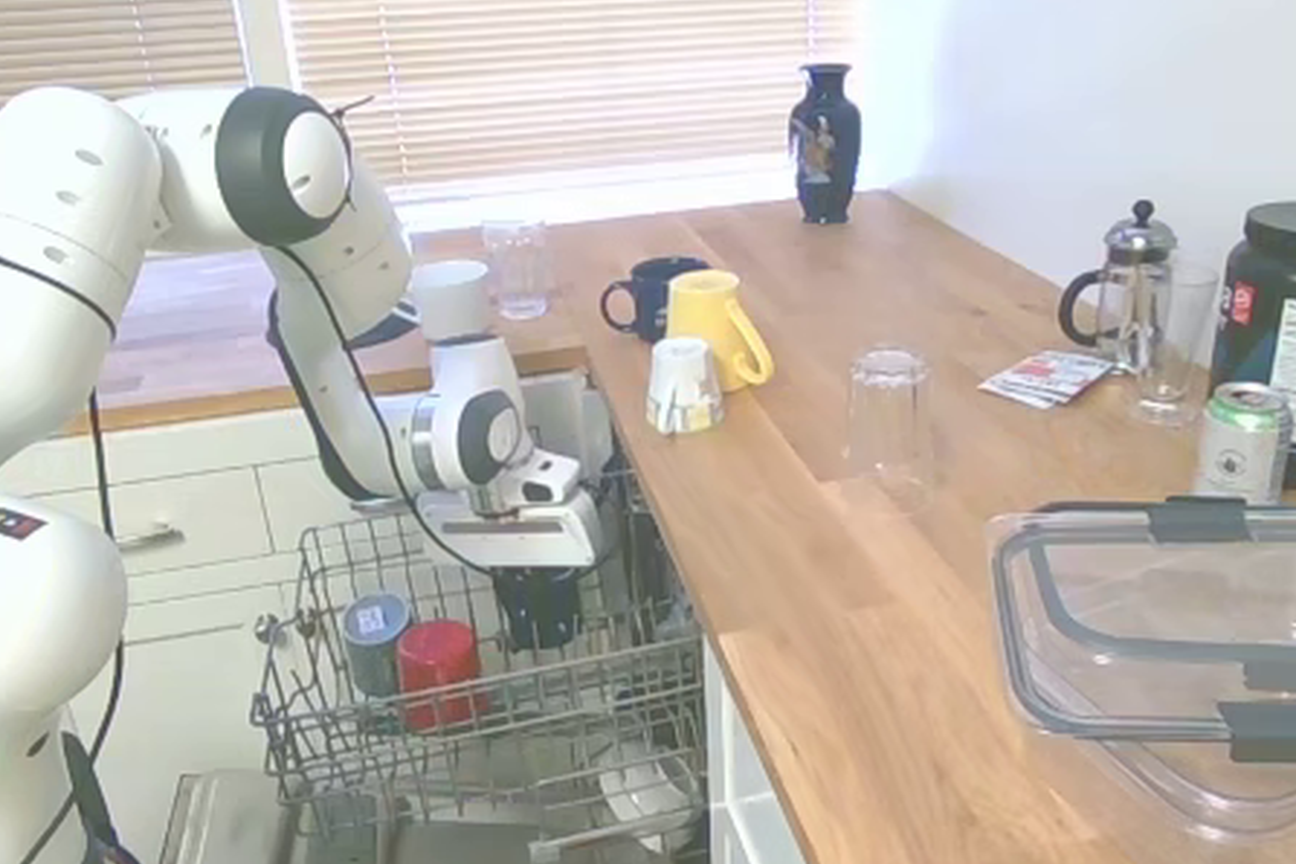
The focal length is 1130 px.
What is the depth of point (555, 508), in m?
1.154
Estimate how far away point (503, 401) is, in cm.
107.8
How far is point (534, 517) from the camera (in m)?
1.179
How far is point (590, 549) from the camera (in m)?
1.169
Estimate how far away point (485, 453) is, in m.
1.047
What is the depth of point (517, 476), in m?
1.146
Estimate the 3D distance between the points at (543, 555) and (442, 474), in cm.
18.7
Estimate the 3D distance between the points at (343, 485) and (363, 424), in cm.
6.2
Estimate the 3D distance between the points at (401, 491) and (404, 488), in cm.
0.8
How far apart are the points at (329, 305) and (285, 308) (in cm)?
6.1
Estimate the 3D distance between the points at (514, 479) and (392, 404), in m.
0.151
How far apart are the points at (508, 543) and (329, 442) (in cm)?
23.9
